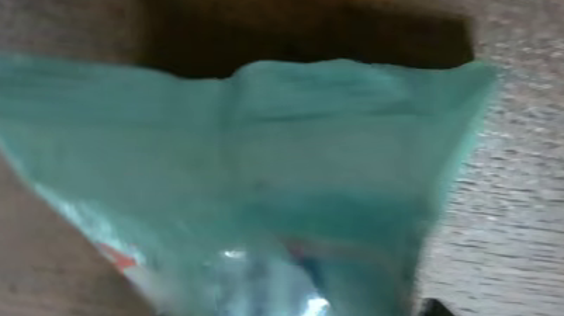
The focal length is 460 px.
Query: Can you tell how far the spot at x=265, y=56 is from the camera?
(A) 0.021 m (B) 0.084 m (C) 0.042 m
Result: B
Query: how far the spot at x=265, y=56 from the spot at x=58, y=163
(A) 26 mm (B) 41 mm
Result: B
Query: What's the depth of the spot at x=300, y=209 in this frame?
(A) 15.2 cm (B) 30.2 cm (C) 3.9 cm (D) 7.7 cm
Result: D
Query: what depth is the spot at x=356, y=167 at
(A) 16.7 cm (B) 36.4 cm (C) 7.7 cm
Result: C
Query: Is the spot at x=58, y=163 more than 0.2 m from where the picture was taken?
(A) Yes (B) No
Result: B
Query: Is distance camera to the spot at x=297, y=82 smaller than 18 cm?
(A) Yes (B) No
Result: A
